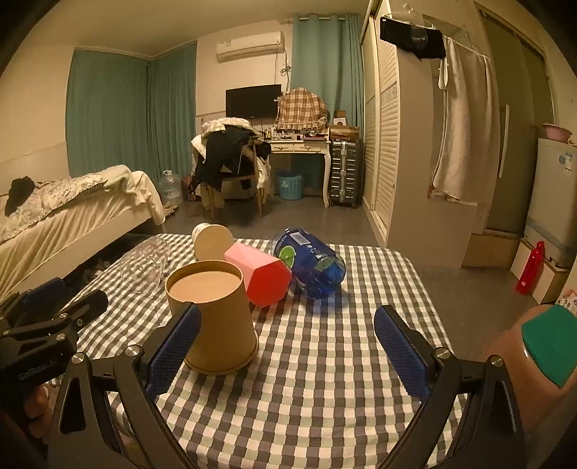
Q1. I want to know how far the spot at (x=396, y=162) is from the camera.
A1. I'd say 102.0 centimetres.

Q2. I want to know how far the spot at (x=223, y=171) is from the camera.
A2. I'd say 162.2 centimetres.

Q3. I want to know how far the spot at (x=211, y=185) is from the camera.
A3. I'd say 170.8 centimetres.

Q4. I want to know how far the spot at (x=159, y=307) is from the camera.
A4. I'd say 26.0 centimetres.

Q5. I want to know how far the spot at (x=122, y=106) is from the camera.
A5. I'd say 202.3 centimetres.

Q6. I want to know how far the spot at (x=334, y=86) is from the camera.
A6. I'd say 204.7 centimetres.

